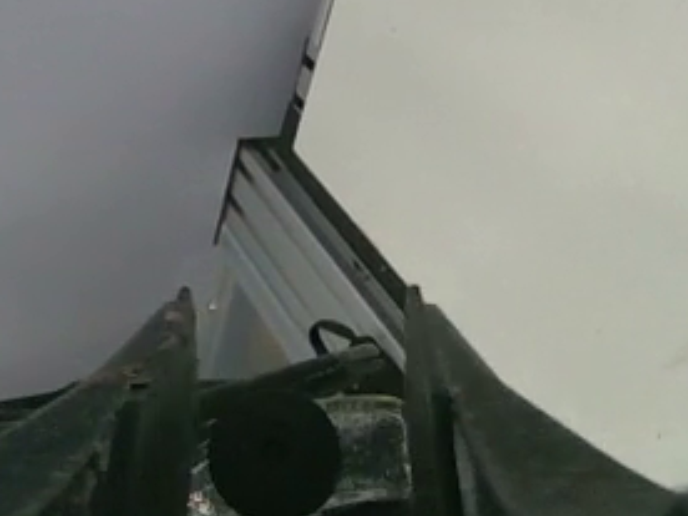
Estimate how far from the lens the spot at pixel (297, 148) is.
64.0 centimeters
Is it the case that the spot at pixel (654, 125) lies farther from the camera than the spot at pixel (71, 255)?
no
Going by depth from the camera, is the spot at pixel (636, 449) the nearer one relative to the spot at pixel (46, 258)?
yes
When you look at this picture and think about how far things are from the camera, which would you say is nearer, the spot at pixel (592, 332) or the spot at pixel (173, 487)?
the spot at pixel (173, 487)
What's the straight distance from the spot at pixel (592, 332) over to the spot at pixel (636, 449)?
5.2 centimeters
